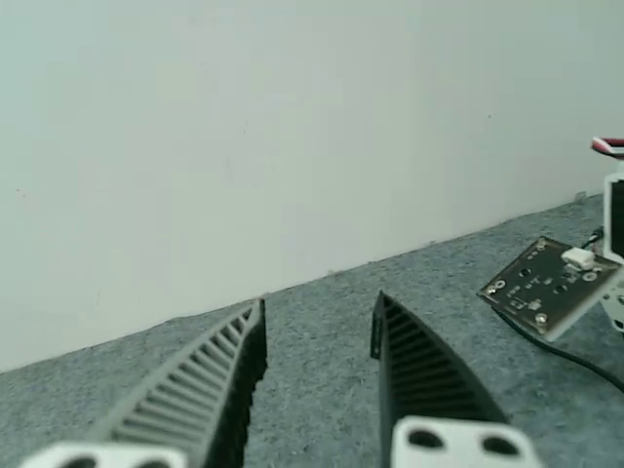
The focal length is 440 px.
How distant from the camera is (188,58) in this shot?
404 mm

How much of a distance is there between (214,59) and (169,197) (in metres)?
0.139

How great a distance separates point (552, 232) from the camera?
47.3 cm

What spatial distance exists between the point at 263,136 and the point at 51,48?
19.7 cm

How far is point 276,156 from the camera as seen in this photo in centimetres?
45.3

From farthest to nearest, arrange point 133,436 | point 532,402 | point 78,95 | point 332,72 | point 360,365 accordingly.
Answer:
point 332,72
point 78,95
point 360,365
point 532,402
point 133,436

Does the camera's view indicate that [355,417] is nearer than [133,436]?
No

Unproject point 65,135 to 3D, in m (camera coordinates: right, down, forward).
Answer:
(-0.223, -0.091, 0.404)

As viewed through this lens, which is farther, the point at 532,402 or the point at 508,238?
the point at 508,238

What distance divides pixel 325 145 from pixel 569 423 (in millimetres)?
317

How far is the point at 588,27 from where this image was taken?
0.477 meters

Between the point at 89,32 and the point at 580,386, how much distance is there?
0.467 metres

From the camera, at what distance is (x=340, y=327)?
16.23 inches

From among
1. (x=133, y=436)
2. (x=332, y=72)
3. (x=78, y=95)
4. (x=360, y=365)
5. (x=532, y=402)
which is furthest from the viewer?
(x=332, y=72)

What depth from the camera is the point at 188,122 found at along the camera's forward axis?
42.3cm

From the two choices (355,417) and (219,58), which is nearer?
(355,417)

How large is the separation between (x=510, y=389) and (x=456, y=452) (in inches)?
10.49

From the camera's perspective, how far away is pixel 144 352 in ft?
1.495

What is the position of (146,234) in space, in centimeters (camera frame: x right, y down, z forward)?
(-16.7, 0.0, 45.0)

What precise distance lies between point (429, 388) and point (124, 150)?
0.402 metres

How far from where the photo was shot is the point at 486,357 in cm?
33.3

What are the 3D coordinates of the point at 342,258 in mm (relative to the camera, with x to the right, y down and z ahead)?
(38, 28, 508)

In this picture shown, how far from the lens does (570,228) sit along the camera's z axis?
47.0 centimetres
